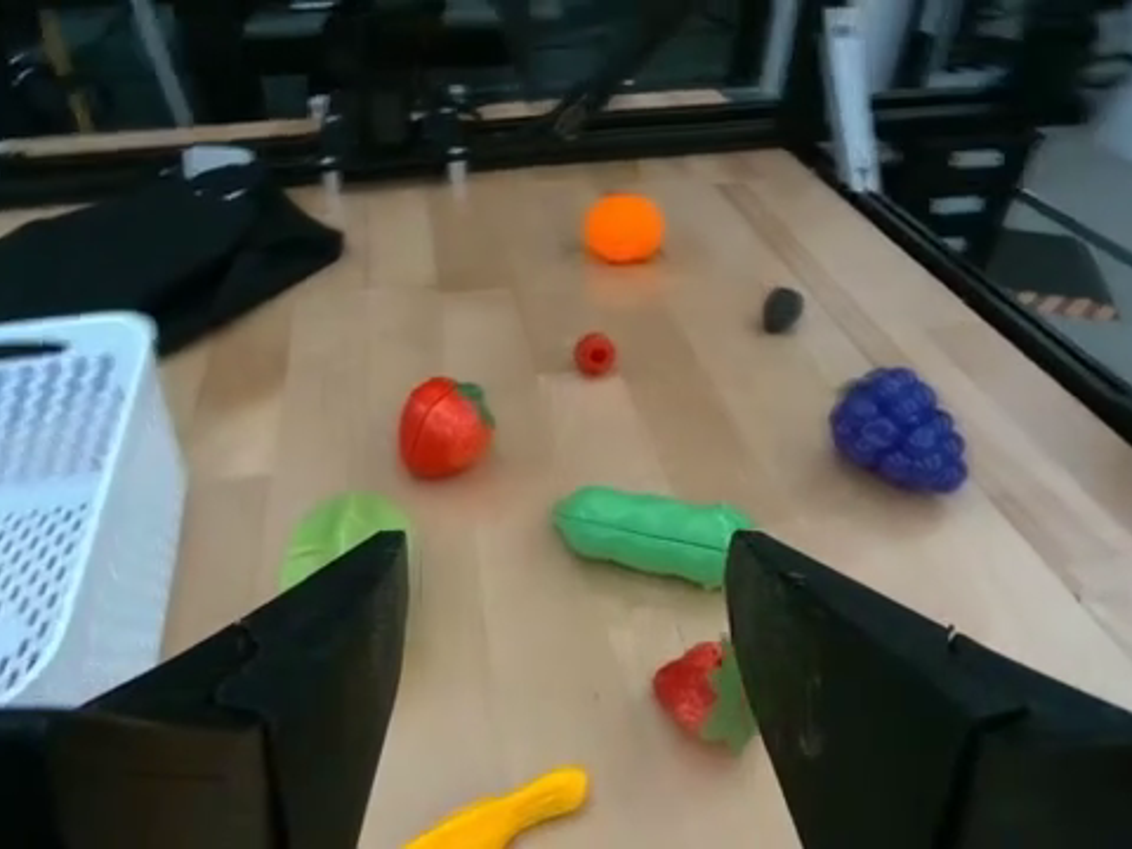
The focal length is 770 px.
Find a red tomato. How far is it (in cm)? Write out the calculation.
Location: (444, 416)
Edge pixels: (445, 378), (445, 475)
Apparent size = 475 − 378 = 97 px
Physical size ≈ 4.5 cm
Depth = focal length × physical size / apparent size = 770 × 4.5 / 97 = 35.7 cm
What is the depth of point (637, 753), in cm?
25.9
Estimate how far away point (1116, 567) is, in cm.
31.6
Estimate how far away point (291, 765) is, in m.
0.062
